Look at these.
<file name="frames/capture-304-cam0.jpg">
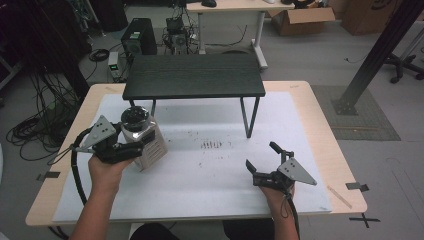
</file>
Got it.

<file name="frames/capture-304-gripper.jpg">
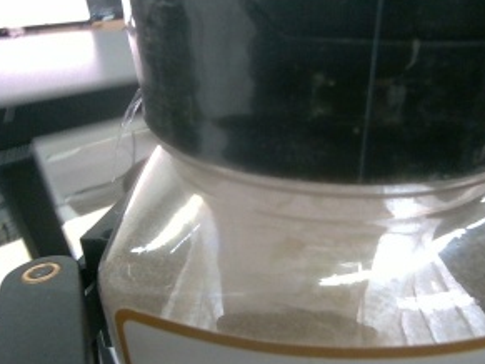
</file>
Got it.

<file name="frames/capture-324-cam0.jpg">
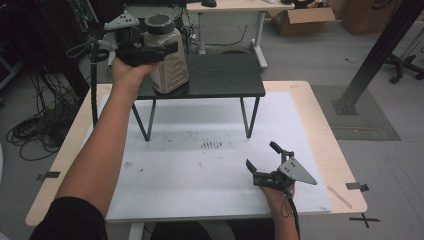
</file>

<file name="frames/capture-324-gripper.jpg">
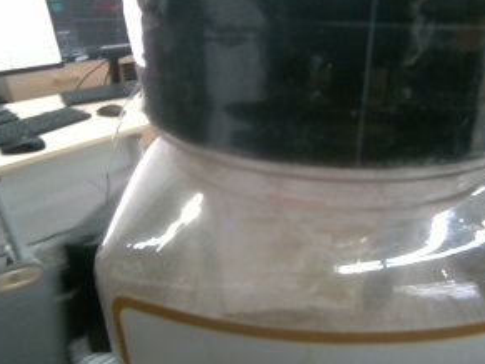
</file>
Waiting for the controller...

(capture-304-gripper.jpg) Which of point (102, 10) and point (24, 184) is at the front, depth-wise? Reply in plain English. Of point (102, 10) and point (24, 184), the camera is closer to point (24, 184).
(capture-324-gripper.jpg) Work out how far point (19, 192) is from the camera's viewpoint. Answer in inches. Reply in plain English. Point (19, 192) is at a depth of 59.3 inches.
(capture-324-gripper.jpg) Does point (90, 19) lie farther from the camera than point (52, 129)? Yep
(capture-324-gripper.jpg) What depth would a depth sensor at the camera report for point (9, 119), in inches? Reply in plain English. The depth at point (9, 119) is 50.3 inches.
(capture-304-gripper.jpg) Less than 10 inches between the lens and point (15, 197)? Yep
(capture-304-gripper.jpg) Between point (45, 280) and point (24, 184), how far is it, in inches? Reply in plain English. distance from point (24, 184) to point (45, 280) is roughly 2.6 inches
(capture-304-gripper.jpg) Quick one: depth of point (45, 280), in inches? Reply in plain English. Point (45, 280) sits 3.0 inches from the camera.
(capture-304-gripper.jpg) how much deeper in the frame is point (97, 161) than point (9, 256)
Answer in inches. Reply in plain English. The camera's distance to point (97, 161) is greater than its distance to point (9, 256) by 62.0 inches.
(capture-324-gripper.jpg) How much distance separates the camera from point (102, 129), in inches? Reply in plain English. The range from the camera to point (102, 129) is 48.4 inches.
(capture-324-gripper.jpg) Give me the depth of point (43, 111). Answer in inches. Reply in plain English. Point (43, 111) has a depth from the camera of 54.0 inches.
